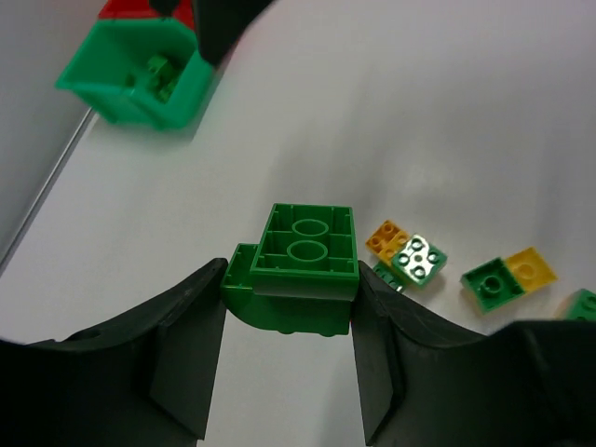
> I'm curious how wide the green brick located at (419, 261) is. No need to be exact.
Just about 3 centimeters.
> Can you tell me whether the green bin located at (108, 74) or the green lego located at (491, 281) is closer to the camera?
the green lego
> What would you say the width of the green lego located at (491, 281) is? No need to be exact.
About 3 centimeters.
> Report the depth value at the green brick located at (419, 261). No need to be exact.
Approximately 28 centimeters.
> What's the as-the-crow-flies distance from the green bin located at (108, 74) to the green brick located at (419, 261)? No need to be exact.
Looks like 51 centimeters.
